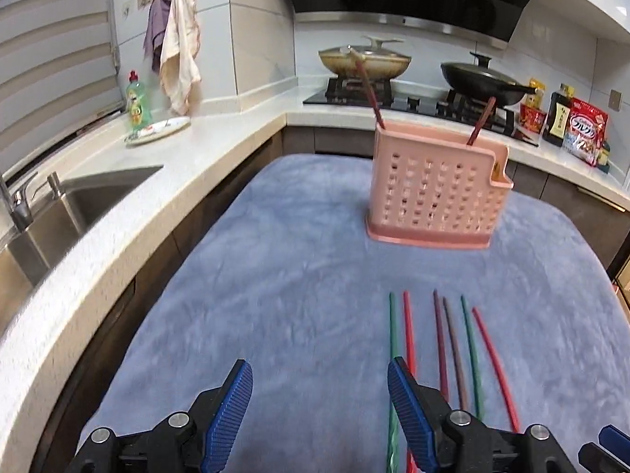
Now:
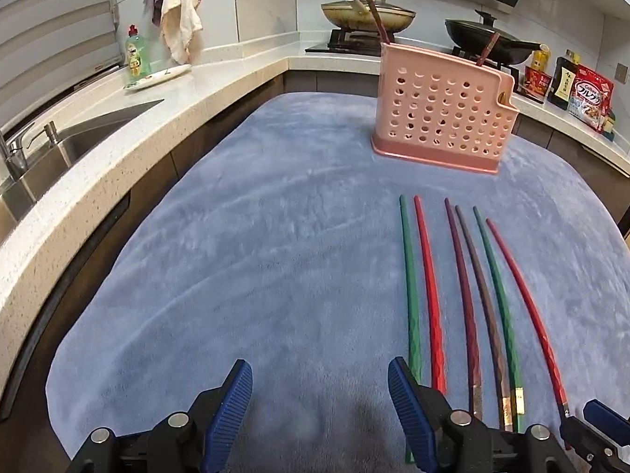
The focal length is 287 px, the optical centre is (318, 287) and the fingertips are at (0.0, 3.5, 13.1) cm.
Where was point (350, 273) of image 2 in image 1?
[340, 380]
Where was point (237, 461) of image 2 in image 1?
out of view
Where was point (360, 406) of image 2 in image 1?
out of view
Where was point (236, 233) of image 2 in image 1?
[238, 336]
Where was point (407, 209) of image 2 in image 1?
[395, 306]
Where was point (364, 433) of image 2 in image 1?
out of view
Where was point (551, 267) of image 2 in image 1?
[533, 349]
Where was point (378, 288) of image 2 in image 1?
[364, 393]
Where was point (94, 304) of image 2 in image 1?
[111, 396]
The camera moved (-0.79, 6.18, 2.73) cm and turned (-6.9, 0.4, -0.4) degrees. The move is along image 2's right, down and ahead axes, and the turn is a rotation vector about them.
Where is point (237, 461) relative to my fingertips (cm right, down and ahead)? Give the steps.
In image 1: out of view, so can't triangulate
Depth by eye ≈ 13.9 cm
Right of the camera ≈ -4.6 cm
Down from the camera ≈ 10.0 cm
Offset = (right, down, depth) − fingertips = (-4.6, 10.0, 13.9) − (0.0, 3.5, 13.1) = (-4.6, 6.5, 0.8) cm
Between the fingers? no
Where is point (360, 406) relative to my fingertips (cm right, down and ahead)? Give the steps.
In image 1: out of view, so can't triangulate
Depth by eye ≈ 16.0 cm
Right of the camera ≈ 2.5 cm
Down from the camera ≈ 7.1 cm
Offset = (right, down, depth) − fingertips = (2.5, 7.1, 16.0) − (0.0, 3.5, 13.1) = (2.5, 3.6, 2.9) cm
Between the fingers? no
